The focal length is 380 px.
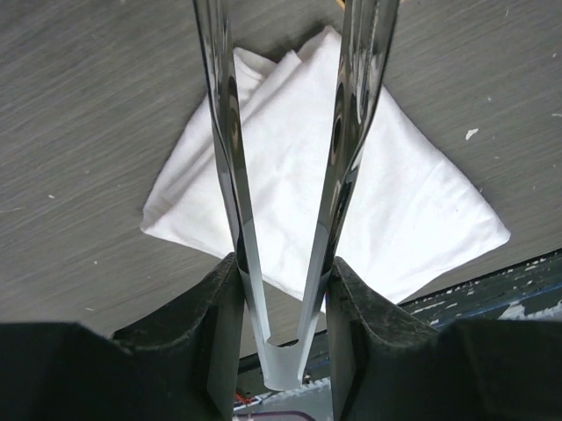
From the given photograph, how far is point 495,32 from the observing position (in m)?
0.229

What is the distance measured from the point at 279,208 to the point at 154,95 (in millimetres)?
110

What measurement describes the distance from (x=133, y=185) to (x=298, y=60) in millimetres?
148

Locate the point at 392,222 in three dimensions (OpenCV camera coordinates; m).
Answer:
(0.087, 0.009, 0.296)

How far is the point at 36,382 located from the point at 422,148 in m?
0.263

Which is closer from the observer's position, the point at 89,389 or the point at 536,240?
the point at 89,389

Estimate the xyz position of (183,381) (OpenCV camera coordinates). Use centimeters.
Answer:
(-1.6, 2.9, 6.4)

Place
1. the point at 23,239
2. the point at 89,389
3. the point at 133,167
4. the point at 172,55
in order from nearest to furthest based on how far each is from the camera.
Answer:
the point at 89,389 → the point at 172,55 → the point at 133,167 → the point at 23,239

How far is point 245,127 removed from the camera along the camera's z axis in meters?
0.233

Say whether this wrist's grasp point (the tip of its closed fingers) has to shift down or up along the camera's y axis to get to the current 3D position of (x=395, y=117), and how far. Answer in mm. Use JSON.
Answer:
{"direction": "up", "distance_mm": 78}

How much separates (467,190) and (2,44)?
12.44 inches

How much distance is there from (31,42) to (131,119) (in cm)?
6.3

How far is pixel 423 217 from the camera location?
0.974 ft

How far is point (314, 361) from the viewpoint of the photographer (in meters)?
0.473

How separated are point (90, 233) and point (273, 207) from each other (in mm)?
151

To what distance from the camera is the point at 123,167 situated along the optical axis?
26.5cm

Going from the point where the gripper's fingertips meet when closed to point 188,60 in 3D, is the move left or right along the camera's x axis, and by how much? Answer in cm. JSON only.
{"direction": "left", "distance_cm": 5.4}

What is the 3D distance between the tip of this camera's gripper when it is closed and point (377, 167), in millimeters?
139

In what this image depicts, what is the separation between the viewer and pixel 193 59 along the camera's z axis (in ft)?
0.726

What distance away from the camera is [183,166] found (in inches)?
10.23

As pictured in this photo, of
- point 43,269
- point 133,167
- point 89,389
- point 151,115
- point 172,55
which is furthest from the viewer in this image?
point 43,269

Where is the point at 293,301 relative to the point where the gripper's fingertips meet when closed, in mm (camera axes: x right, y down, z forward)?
(13, 74, 239)

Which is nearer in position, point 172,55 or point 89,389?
point 89,389

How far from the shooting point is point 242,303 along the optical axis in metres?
0.139

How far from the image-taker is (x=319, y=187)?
0.264 meters

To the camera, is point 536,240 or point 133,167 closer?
point 133,167

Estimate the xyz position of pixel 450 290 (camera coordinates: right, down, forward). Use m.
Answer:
(0.187, 0.089, 0.413)
